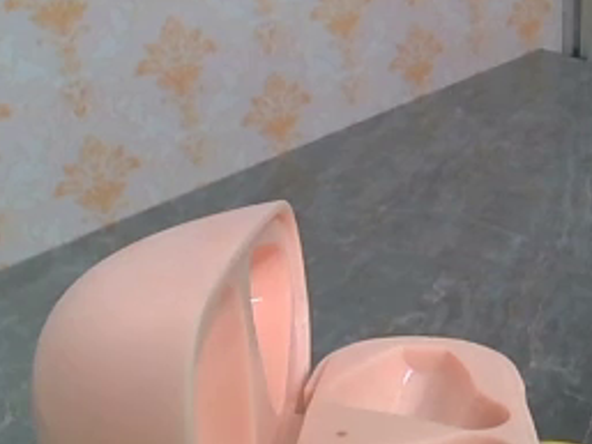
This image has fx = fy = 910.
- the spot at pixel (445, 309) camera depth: 50.0 cm
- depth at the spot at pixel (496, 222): 57.4 cm
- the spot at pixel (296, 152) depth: 68.9 cm
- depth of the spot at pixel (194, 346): 6.2 cm
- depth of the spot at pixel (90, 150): 60.3 cm
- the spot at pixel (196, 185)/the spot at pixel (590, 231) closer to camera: the spot at pixel (590, 231)
